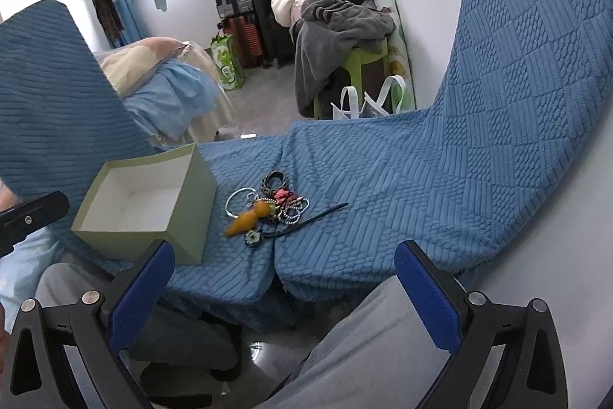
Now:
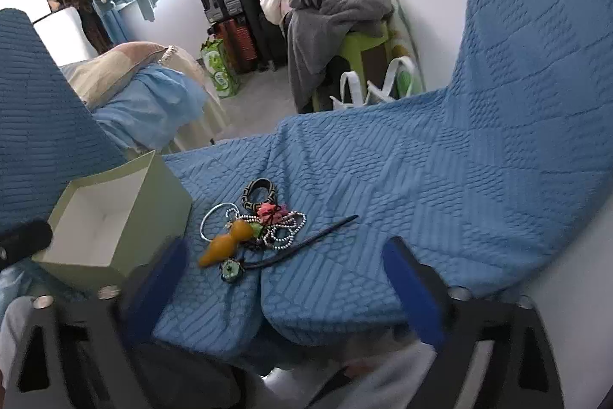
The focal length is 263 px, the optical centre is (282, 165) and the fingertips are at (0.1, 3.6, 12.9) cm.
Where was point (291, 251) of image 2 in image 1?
[298, 226]
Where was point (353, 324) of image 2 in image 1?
[341, 280]
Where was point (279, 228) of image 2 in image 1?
[290, 209]
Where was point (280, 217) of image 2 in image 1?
[291, 201]
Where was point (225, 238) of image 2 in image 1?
[248, 214]
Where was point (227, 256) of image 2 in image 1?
[250, 228]
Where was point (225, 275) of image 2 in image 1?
[248, 241]
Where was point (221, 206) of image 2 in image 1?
[242, 190]
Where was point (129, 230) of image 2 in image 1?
[179, 204]
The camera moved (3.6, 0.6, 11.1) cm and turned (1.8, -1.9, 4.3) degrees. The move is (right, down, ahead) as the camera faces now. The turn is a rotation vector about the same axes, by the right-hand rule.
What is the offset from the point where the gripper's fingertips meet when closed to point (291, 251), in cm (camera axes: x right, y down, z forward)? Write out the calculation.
In image 1: (298, 226)
Lens distortion: small
With the camera's turn undone = (298, 226) rotated by (-1.8, 1.9, -4.3) degrees = (312, 233)
Parallax in x = 312 - 291 = 21 px
Pixels from centre = 312 - 282 = 30 px
Depth = (focal length · move right - pixels from centre · move ahead) / parallax = (263 · 3.6 - 30 · 11.1) / 21 = (946.8 - 333) / 21 = 613.8 / 21 = 29.2 cm
Right of the camera ≈ 1.1 cm
Down from the camera ≈ 10.0 cm
From the fingertips = (right, down, depth) - fingertips = (1.1, 10.0, 29.2) - (0.1, 3.6, 12.9) = (1.0, 6.4, 16.3) cm
Between the fingers? no
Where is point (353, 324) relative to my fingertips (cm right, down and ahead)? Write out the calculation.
In image 1: (341, 280)
Lens distortion: too large to triangulate
Depth ≈ 22.7 cm
Right of the camera ≈ 7.3 cm
Down from the camera ≈ 16.4 cm
From the fingertips = (right, down, depth) - fingertips = (7.3, 16.4, 22.7) - (0.1, 3.6, 12.9) = (7.2, 12.8, 9.8) cm
Between the fingers? no
